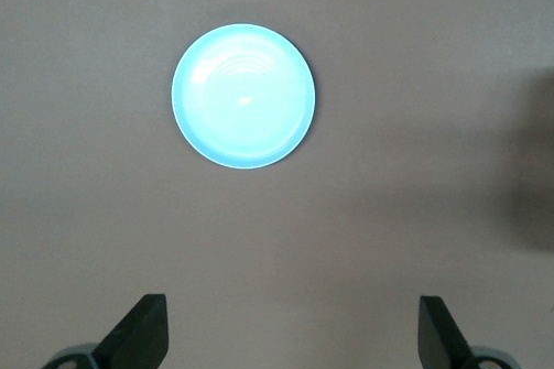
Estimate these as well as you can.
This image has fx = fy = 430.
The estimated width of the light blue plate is 7.3 in.
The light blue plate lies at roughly 22.2 in from the camera.
